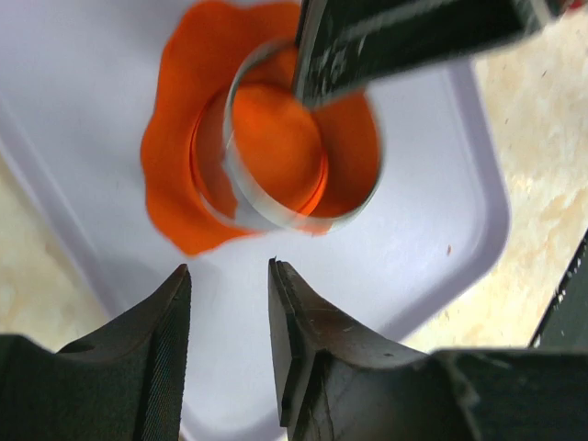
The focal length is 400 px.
**Would the hand remain short of the smooth lavender plastic board @ (51, 62) following a 4 in forward move along its axis?**
no

**The smooth lavender plastic board @ (51, 62) - right of the hand or not?**
no

